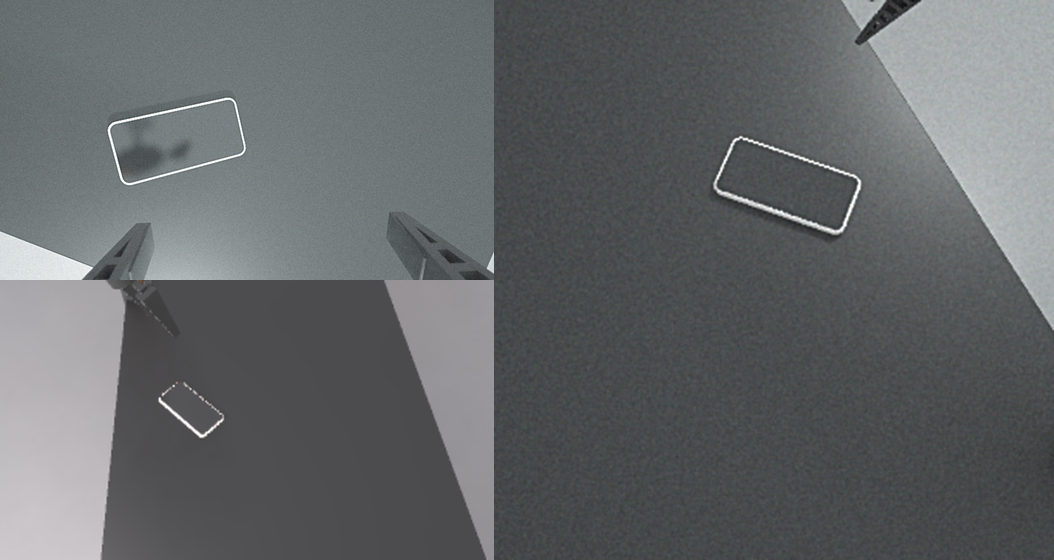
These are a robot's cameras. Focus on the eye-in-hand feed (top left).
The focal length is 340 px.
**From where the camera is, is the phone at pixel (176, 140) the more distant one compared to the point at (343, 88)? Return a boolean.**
false

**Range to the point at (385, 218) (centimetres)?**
Somewhere near 50.7 cm.

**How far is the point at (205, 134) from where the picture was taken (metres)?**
Its depth is about 0.412 m.

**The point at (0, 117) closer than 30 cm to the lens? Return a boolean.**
false

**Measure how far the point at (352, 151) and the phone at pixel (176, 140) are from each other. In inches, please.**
About 9.8 in apart.

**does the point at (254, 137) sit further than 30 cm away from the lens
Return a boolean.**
true

